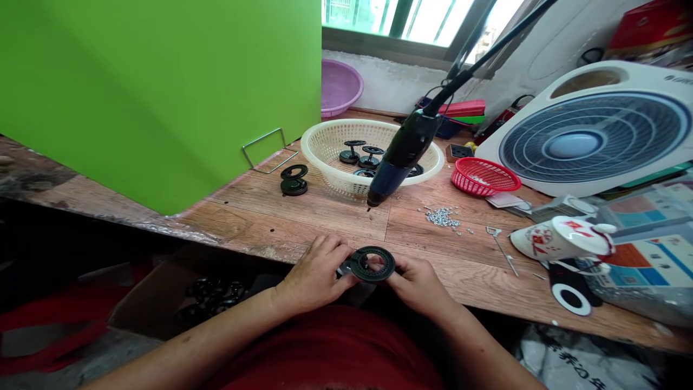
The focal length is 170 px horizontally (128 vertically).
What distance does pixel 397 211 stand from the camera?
15.88 inches

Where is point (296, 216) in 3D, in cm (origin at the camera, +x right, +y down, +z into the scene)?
(-11.3, 6.4, 35.6)

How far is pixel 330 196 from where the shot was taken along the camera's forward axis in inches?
16.15

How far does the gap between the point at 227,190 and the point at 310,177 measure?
19.0cm

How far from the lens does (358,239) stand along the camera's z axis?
337mm

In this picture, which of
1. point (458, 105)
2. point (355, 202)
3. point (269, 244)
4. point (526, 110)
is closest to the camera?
point (269, 244)

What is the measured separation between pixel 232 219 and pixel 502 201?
643mm

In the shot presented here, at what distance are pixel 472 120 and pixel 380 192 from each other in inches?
26.15

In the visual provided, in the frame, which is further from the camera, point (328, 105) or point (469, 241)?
point (328, 105)

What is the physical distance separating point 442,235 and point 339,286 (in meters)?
0.259

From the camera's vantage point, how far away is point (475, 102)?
0.646m

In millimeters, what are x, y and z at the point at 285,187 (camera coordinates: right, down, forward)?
(-150, -20, 389)

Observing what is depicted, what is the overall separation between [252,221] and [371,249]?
24.4 cm

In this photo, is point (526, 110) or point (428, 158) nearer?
point (428, 158)

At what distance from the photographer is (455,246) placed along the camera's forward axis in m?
0.352

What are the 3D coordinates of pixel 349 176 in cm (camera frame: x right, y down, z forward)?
(-0.2, -4.1, 30.5)

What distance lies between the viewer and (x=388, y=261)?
8.85 inches

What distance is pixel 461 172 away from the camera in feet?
1.468

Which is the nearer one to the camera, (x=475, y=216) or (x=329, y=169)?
(x=329, y=169)

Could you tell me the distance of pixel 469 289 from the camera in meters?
0.295

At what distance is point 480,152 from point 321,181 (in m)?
0.555

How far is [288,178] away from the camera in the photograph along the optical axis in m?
0.351

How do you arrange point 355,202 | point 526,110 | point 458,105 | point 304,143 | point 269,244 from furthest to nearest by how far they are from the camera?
point 458,105 > point 526,110 > point 355,202 > point 304,143 > point 269,244
